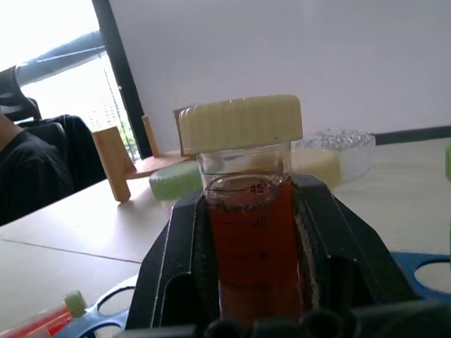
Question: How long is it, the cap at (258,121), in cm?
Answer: Probably 3.2 centimeters.

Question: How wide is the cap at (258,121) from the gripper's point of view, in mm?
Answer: 12 millimeters

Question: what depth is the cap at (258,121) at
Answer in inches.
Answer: Depth: 3.0 inches.

